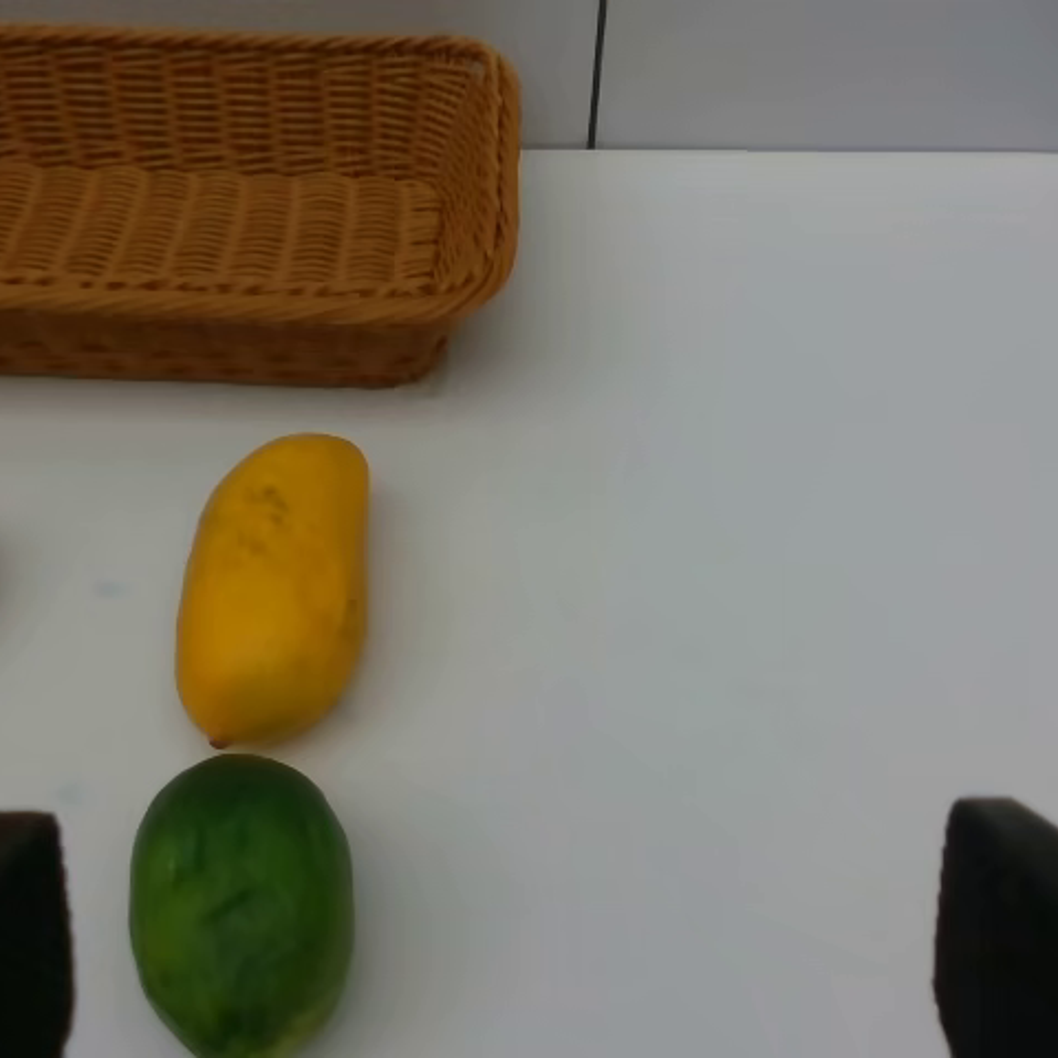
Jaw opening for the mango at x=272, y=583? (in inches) Around 2.3in across.
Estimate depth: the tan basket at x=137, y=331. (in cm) 48.8cm.
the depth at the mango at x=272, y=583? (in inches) Around 16.0in.
